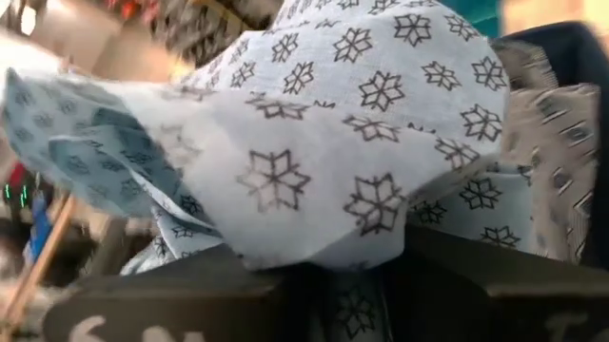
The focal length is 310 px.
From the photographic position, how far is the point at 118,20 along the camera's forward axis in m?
3.707

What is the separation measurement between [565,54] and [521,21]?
0.588 feet

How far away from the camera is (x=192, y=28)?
2773 millimetres

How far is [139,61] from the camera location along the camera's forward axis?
356.6cm

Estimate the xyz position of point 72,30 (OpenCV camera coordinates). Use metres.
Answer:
(-2.697, -1.651, 3.511)

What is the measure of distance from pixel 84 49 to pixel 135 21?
0.699 m

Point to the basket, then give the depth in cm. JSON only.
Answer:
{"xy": [571, 57], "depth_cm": 26.5}

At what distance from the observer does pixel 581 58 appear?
0.849 feet

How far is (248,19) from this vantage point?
2.591 metres

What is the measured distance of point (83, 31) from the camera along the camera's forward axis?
140.50 inches

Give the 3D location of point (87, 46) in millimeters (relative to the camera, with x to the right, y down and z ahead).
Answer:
(-2612, -1521, 3621)

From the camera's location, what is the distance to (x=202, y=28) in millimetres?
2736

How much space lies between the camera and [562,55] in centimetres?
26.7

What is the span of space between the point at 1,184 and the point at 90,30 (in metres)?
2.192
